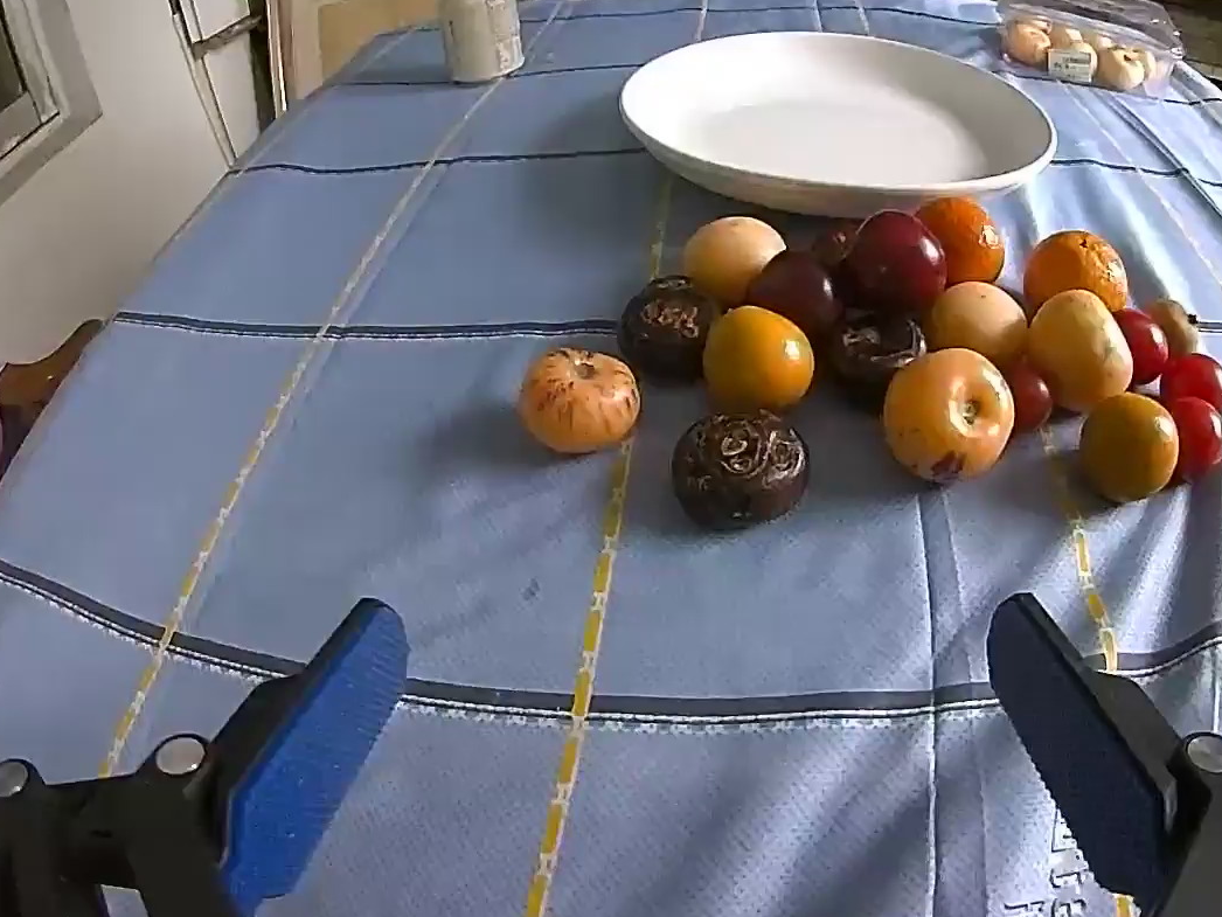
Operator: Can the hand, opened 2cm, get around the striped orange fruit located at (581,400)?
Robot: No.
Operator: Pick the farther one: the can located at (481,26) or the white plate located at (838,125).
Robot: The can.
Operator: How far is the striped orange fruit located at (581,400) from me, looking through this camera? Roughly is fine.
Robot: Approx. 23cm.
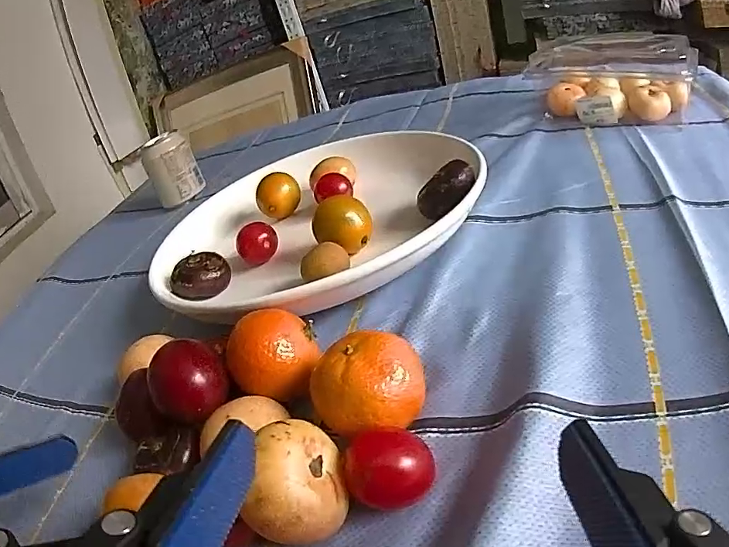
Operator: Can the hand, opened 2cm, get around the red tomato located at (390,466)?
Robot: No.
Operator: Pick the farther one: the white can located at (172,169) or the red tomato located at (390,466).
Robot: The white can.
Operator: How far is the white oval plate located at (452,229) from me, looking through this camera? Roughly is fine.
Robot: Approx. 27cm.
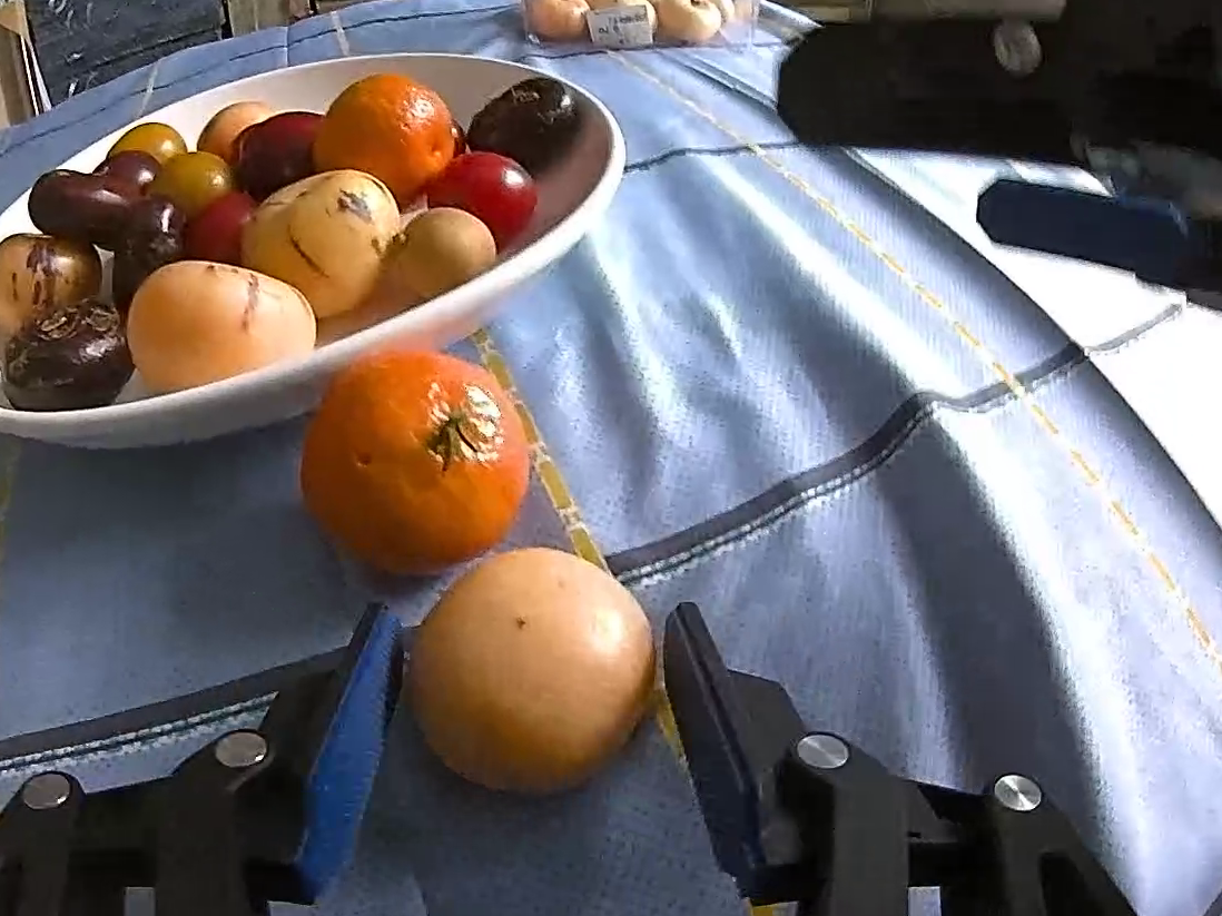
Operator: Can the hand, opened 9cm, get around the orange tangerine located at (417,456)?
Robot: Yes.
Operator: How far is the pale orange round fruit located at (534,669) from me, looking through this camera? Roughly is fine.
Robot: Approx. 10cm.
